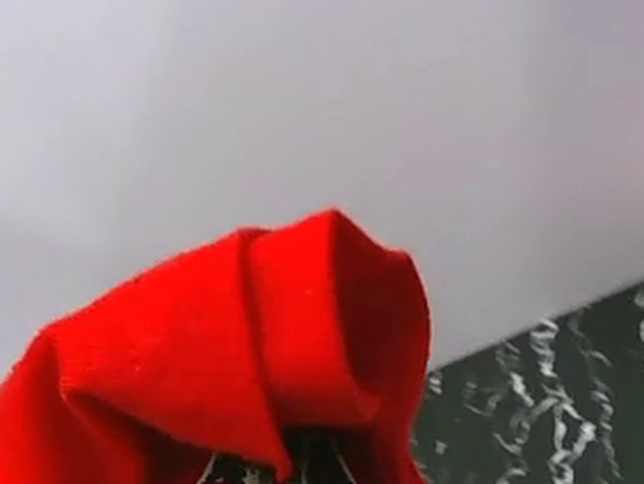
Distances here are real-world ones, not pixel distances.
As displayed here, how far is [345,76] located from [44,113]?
0.300m

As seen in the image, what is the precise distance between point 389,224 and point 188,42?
0.272 m

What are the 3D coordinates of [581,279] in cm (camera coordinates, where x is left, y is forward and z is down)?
(-27.3, 95.3, 4.1)

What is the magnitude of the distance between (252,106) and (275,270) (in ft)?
2.498

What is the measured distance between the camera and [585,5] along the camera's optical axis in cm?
79.6

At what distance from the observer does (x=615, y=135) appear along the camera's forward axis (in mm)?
860

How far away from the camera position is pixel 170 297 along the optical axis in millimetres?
123

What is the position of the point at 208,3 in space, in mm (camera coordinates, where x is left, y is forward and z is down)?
(102, 816, -212)

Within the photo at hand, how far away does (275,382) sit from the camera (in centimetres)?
11.4

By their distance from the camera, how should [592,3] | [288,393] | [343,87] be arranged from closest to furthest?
1. [288,393]
2. [592,3]
3. [343,87]

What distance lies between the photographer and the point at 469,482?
33.59 inches

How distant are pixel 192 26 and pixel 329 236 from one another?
74.2cm

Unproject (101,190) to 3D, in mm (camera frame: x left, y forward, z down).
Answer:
(231, 935, -53)

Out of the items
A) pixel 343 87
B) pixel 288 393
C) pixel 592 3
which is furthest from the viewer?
pixel 343 87

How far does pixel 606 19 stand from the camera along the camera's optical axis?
801 mm

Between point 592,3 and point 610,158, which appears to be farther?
point 610,158

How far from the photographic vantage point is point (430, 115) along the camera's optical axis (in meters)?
0.862

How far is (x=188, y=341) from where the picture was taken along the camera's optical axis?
0.116 m

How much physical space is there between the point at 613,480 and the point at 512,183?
30.1cm

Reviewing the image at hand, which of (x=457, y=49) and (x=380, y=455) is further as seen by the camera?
(x=457, y=49)

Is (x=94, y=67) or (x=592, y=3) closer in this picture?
(x=592, y=3)

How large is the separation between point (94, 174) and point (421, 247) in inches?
13.67

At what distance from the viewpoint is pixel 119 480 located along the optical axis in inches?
5.03
